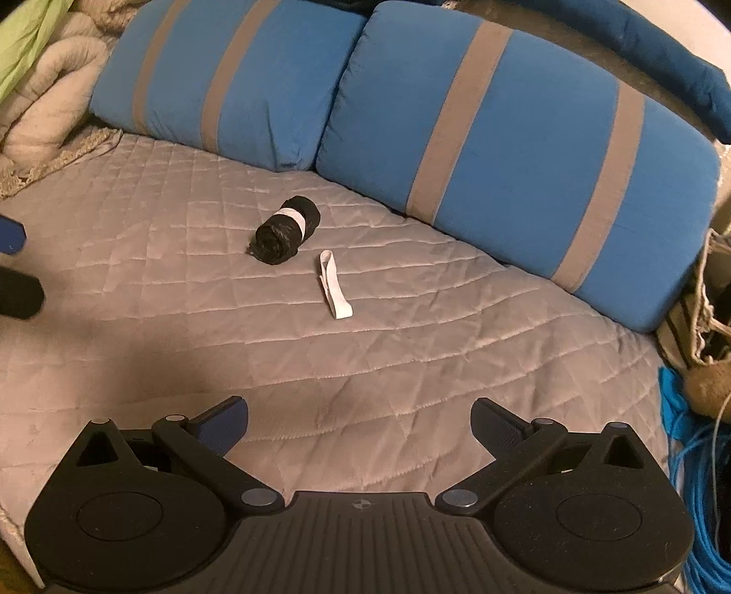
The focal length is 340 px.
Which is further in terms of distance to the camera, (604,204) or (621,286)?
(621,286)

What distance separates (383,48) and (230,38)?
0.894 ft

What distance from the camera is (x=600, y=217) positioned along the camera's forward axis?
1.133 ft

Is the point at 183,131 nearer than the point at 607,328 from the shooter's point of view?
No

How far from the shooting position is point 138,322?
9.82 inches

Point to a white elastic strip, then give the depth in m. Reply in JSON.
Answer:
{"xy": [333, 289], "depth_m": 0.324}

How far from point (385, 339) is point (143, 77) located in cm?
68.2

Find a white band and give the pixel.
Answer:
[294, 216]

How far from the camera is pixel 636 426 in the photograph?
26.7cm

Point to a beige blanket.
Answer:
(40, 100)

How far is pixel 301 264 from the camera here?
357mm

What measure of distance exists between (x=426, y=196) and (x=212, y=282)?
292 millimetres

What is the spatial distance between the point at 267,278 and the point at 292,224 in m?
0.07

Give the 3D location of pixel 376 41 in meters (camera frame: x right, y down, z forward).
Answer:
(0.023, -0.394, 0.372)

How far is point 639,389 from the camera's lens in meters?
0.31

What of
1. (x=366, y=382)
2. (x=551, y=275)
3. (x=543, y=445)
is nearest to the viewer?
(x=543, y=445)

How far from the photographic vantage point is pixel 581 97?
0.30 m

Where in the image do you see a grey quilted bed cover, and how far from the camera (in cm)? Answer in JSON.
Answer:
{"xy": [411, 320], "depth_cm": 32.5}

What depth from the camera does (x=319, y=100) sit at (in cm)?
44.5

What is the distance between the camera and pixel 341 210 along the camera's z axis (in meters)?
0.45

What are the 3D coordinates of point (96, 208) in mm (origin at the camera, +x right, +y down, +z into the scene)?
(-369, -152, 354)

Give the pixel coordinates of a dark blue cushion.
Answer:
(662, 50)
